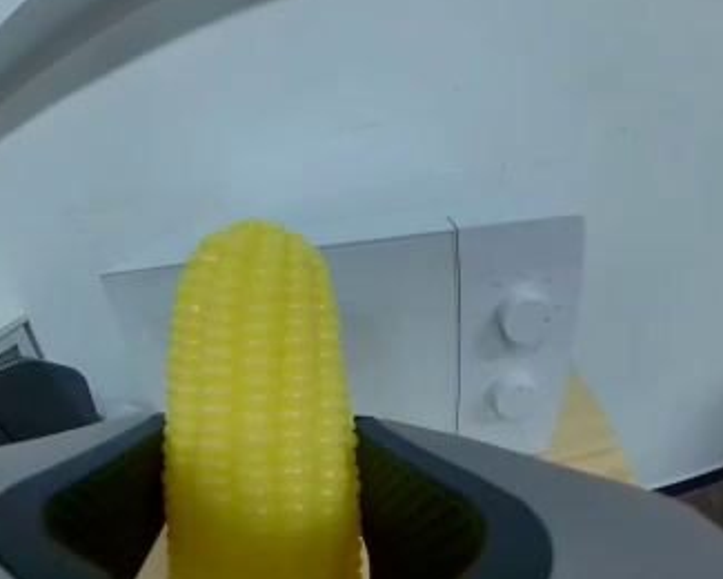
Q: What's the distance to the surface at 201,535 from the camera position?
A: Somewhere near 7.5 cm.
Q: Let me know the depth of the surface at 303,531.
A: About 8.1 cm from the camera.
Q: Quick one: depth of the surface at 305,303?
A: Roughly 10.0 cm.
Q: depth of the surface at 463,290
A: 26.3 cm.
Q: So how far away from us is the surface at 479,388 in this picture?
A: Approximately 30.0 cm.
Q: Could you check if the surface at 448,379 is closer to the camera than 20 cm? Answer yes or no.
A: no
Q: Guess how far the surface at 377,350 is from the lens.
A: 29.4 cm, roughly.
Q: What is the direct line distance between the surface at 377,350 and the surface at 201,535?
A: Around 22.6 cm.
